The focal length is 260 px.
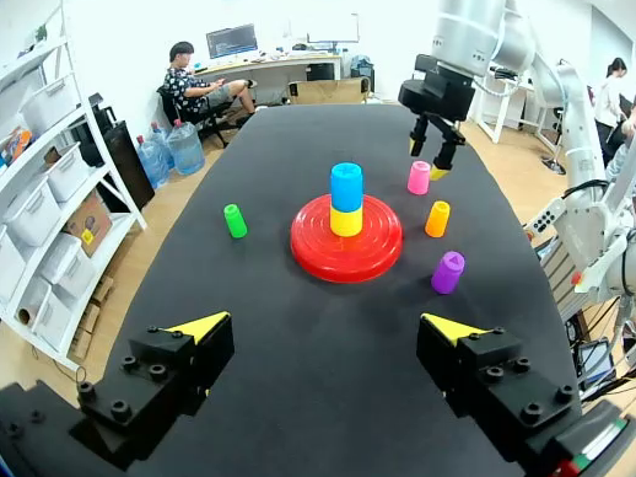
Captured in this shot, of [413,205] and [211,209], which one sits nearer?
[413,205]

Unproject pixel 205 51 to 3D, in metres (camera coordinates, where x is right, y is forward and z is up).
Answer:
(-1.143, 1.899, 1.841)

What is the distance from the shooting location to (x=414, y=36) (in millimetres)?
1927

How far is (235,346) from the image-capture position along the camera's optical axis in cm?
29.2

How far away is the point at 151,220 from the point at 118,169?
17.17 inches

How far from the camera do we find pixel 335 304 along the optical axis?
326 mm

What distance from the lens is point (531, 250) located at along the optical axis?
0.347m

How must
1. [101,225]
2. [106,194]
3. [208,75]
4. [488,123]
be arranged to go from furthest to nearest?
[488,123], [208,75], [106,194], [101,225]

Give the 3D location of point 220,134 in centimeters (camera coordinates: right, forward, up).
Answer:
(-85.9, 201.7, 89.4)

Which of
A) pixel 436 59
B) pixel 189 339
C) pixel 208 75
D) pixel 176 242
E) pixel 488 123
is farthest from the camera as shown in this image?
pixel 488 123

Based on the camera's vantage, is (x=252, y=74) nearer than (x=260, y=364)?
No

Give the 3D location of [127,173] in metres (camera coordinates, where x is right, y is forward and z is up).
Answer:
(-1.320, 1.386, 0.419)

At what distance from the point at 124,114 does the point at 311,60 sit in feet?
5.054

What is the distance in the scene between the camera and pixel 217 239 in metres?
0.421

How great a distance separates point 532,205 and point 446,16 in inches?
66.74

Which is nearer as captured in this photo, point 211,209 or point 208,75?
point 211,209

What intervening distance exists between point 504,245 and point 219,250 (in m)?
0.483

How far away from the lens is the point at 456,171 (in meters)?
0.518

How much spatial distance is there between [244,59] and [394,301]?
7.705ft

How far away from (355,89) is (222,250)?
1251 millimetres

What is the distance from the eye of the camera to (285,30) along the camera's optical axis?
6.267ft

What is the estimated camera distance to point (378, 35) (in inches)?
77.16

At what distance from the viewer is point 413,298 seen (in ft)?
1.052
